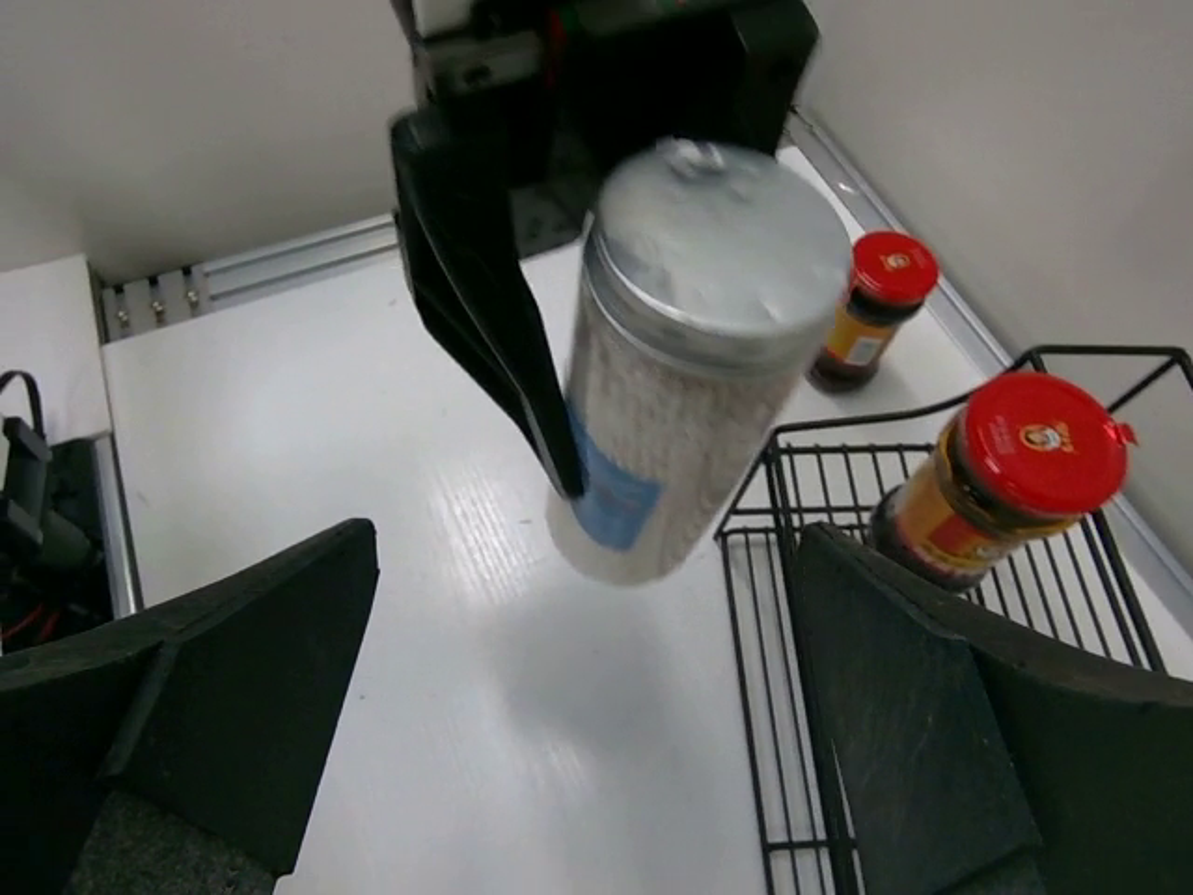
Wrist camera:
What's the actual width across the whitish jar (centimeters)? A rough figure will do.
5
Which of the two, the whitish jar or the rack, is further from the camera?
rack
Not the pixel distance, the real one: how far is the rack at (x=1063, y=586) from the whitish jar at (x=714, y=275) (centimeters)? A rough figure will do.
54
